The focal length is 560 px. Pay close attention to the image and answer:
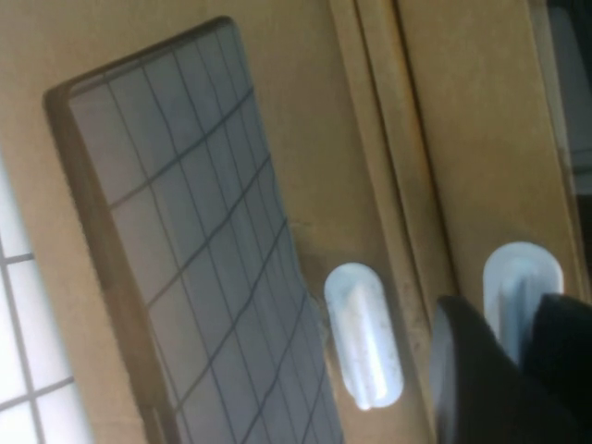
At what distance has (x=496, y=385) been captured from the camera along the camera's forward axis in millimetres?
78

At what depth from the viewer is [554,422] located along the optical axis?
68 mm

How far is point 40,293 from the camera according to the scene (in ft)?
0.69

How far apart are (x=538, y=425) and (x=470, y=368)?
16 millimetres

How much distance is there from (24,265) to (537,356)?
17.6cm

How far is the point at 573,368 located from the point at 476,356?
0.089 ft

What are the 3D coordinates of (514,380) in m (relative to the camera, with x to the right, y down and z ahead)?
(0.032, 0.022, 0.080)

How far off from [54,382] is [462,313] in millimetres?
167

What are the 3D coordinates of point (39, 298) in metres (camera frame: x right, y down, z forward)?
(-0.093, 0.026, 0.211)

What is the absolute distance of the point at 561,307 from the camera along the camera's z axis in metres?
0.11

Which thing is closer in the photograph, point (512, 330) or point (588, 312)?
point (588, 312)

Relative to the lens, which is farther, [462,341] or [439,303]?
[439,303]

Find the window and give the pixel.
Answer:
(177, 251)

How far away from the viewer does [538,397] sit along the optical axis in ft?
0.25

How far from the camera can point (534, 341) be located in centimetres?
11.6

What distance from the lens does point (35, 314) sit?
8.24 inches

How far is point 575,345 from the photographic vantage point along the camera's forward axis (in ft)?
0.33

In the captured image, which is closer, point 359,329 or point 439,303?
point 439,303
